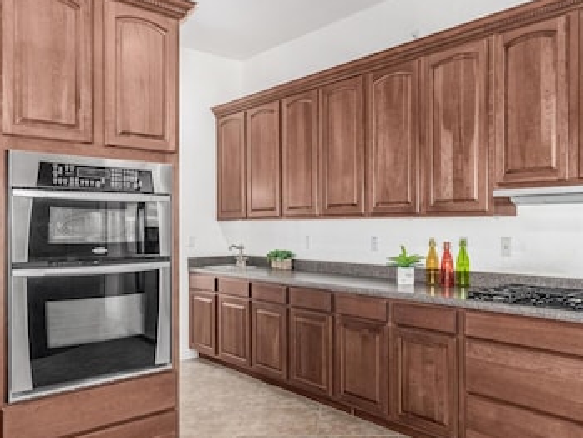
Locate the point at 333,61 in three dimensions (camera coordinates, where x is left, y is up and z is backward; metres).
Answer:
(-0.37, 1.35, -4.39)

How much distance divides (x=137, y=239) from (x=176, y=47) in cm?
106

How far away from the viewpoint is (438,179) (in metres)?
3.09

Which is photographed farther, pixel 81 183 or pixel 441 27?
pixel 441 27

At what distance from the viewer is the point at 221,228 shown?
5.20 m

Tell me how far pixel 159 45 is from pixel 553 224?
242 cm

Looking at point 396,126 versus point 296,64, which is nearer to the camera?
point 396,126

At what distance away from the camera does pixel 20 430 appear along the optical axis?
2.31 metres

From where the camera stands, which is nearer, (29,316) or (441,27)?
(29,316)

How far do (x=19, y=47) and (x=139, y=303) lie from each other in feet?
4.23

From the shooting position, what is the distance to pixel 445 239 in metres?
3.49

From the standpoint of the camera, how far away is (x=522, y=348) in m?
2.39

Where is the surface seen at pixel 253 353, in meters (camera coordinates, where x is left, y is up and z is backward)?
(0.30, -1.08, -4.11)

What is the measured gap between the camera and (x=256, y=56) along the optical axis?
5245mm

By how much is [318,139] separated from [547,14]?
5.95ft

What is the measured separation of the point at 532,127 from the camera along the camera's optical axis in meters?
2.64

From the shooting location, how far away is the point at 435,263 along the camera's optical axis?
135 inches

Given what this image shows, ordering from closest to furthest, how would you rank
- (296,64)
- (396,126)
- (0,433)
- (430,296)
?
(0,433)
(430,296)
(396,126)
(296,64)

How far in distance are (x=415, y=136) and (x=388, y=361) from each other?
4.71ft

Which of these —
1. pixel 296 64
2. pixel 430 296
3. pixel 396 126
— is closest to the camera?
pixel 430 296

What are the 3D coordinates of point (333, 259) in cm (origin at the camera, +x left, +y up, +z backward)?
(-37, -35, -434)

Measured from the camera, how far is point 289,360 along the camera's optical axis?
377 cm

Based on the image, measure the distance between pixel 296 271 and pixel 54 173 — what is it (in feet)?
8.00
